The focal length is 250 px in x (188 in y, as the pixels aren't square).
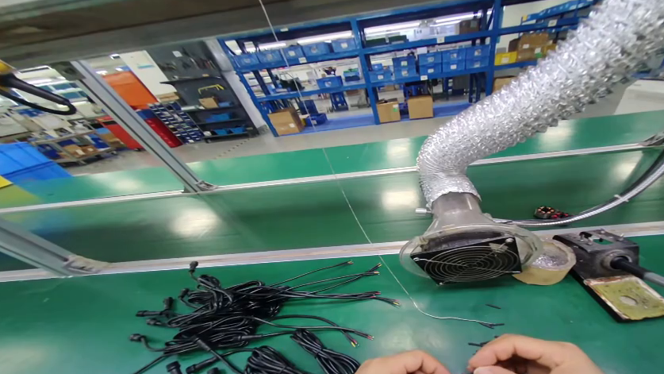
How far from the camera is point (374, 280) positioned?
1.225ft

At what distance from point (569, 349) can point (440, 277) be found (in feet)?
0.571

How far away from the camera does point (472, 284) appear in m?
0.311

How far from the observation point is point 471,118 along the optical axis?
30.2 cm

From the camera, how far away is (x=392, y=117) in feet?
14.623

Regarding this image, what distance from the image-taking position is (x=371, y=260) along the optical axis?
1.428ft

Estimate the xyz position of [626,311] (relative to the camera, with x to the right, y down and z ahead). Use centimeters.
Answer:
(34.4, 19.0, 19.0)

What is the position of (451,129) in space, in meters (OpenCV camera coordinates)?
(0.158, -0.102, 0.328)

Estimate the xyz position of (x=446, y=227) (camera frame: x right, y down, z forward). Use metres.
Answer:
(0.122, 0.057, 0.247)

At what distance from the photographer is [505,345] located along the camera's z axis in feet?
0.486

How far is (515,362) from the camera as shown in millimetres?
162

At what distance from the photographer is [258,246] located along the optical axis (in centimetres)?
97.5

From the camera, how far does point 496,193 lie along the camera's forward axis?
0.598 meters
